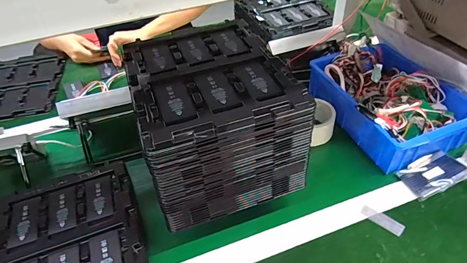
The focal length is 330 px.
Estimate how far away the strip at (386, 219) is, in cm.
53.8
